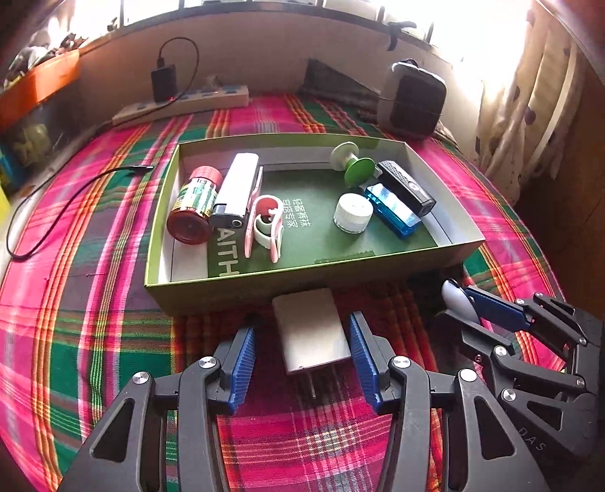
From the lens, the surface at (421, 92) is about 267 millimetres away.
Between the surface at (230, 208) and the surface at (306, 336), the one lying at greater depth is the surface at (230, 208).
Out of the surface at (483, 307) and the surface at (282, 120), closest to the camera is the surface at (483, 307).
